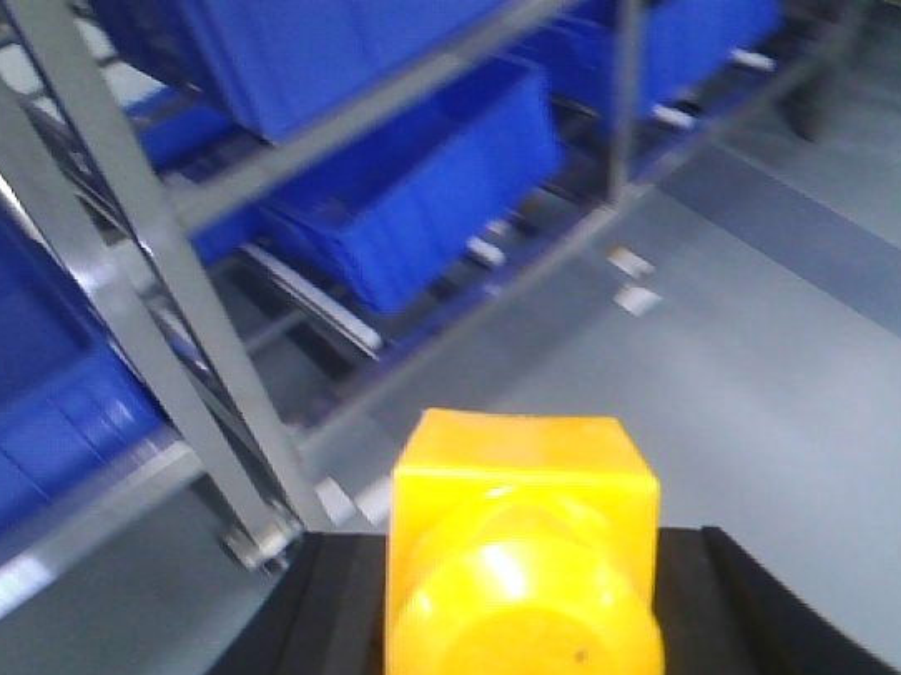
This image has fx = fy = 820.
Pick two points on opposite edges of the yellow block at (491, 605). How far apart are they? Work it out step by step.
Actual size ≈ 2.9 cm
Edges: (386, 602), (655, 610)
Size in the image = sqrt((655 - 386)^2 + (610 - 602)^2) = 269 px
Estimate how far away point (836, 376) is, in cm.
141.9
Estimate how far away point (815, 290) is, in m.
1.540
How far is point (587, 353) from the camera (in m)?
1.475
